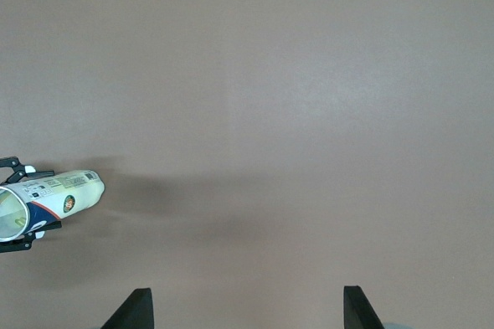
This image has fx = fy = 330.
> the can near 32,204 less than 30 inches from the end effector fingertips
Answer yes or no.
yes
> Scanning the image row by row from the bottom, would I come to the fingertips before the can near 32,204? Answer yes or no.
yes
